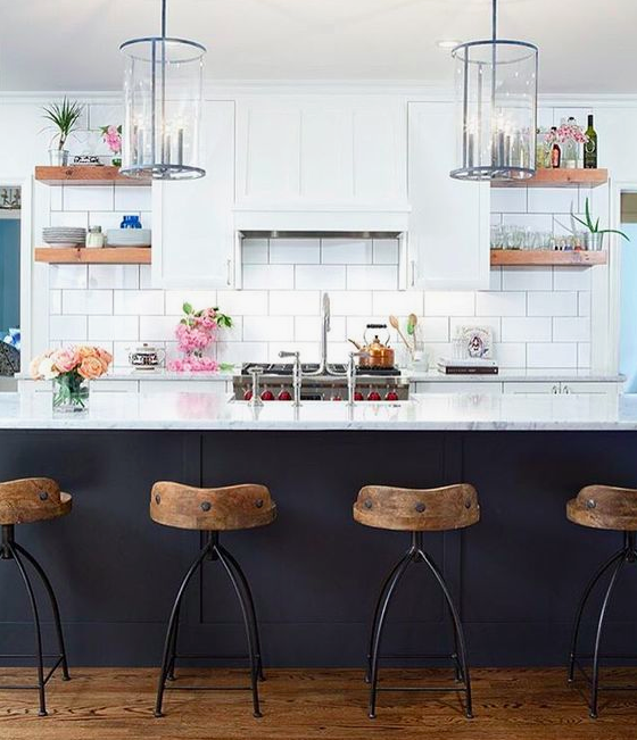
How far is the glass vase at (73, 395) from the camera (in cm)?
368.8
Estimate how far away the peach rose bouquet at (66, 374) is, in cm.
368.6
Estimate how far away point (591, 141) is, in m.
6.137
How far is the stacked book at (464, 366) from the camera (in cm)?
589.8
